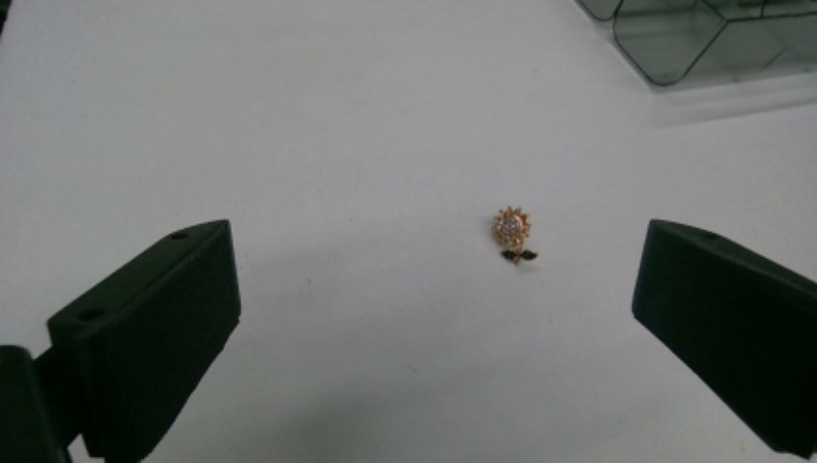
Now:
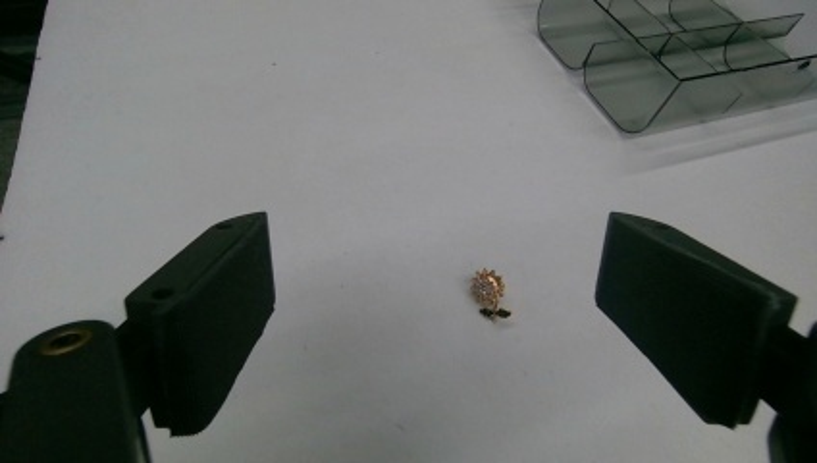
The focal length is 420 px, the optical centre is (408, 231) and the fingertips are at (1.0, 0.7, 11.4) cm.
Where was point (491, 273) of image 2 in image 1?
[516, 211]
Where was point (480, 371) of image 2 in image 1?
[501, 315]
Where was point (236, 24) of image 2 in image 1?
out of view
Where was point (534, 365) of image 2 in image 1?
[561, 312]
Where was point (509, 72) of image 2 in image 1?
[535, 19]
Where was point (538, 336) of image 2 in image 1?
[567, 282]
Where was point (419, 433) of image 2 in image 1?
[432, 377]
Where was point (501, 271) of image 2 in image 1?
[528, 210]
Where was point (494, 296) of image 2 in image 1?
[518, 236]
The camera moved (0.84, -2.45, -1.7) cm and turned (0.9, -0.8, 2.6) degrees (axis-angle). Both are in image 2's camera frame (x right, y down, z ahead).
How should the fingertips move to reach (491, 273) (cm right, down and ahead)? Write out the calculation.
In image 1: (516, 211)
Lens distortion: small
Corrected for the turn = (516, 211) rotated by (-0.9, 0.8, -2.6) degrees = (521, 213)
Parallax in y = 213 − 273 = -60 px
Pixels from centre = 213 − 231 = -18 px
Depth = (focal length × move down − pixels from centre × move ahead) ÷ parallax = (420 × (-2.45) − (-18) × (-1.7)) ÷ (-60) = (-1029 − 30.6) ÷ (-60) = -1059.6 ÷ (-60) = 17.7 cm
Right of the camera = (x − centre x) × depth ÷ focal length = (491 − 408) × 17.7 ÷ 420 = 3.5 cm
Down from the camera = (y − centre y) × depth ÷ focal length = (273 − 231) × 17.7 ÷ 420 = 1.8 cm
From the fingertips = (right, down, depth) − fingertips = (3.5, 1.8, 17.7) − (1.0, 0.7, 11.4) = (2.5, 1.1, 6.3) cm
Between the fingers? no
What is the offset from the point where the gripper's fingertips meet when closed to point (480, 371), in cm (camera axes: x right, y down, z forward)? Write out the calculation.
In image 1: (501, 315)
Lens distortion: small
Corrected for the turn = (501, 315) rotated by (-0.9, 0.8, -2.6) degrees = (511, 318)
Parallax in y = 318 − 371 = -53 px
Pixels from centre = 318 − 231 = 87 px
Depth = (focal length × move down − pixels from centre × move ahead) ÷ parallax = (420 × (-2.45) − 87 × (-1.7)) ÷ (-53) = (-1029 − (-147.9)) ÷ (-53) = -881.1 ÷ (-53) = 16.6 cm
Right of the camera = (x − centre x) × depth ÷ focal length = (480 − 408) × 16.6 ÷ 420 = 2.8 cm
Down from the camera = (y − centre y) × depth ÷ focal length = (371 − 231) × 16.6 ÷ 420 = 5.5 cm
From the fingertips = (right, down, depth) − fingertips = (2.8, 5.5, 16.6) − (1.0, 0.7, 11.4) = (1.8, 4.8, 5.2) cm
Between the fingers? no
